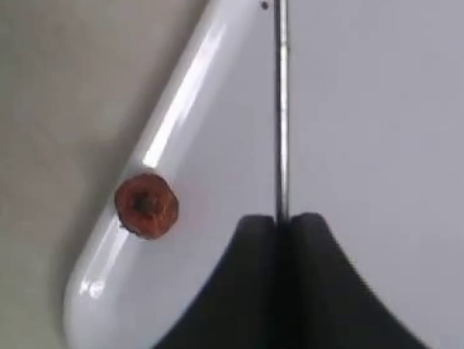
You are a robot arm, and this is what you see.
Q: the date at pixel (148, 207) broader than 34 mm
A: nope
Q: Compute the depth of the tray at pixel (443, 187) in camera coordinates. (Unit: mm) Leave out the unit.
A: 228
